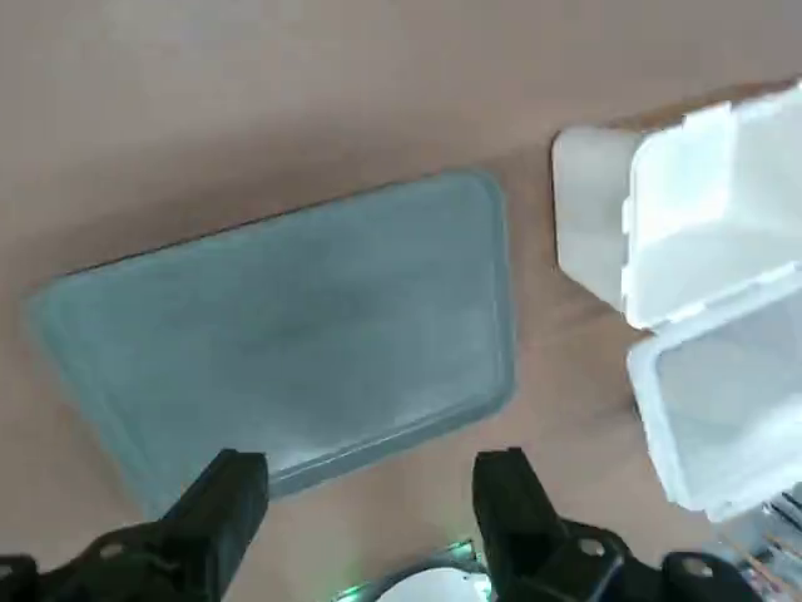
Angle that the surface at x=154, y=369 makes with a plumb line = 89°
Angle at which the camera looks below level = 59°
